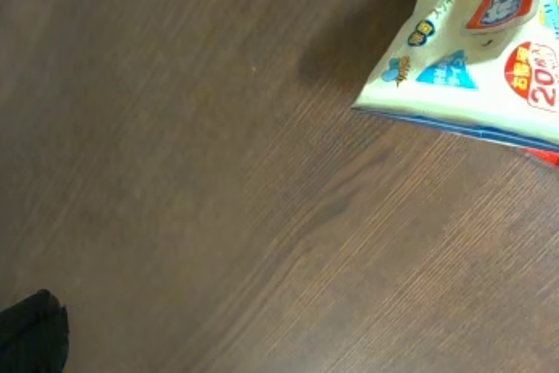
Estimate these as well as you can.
The arm's lateral step to align the jaws with the cream-and-yellow printed snack bag at pixel column 481, row 76 is 8.6 cm right.
Along the gripper's pointing direction, the cream-and-yellow printed snack bag at pixel column 481, row 76 lies ahead of the fingertips by 18.9 cm.
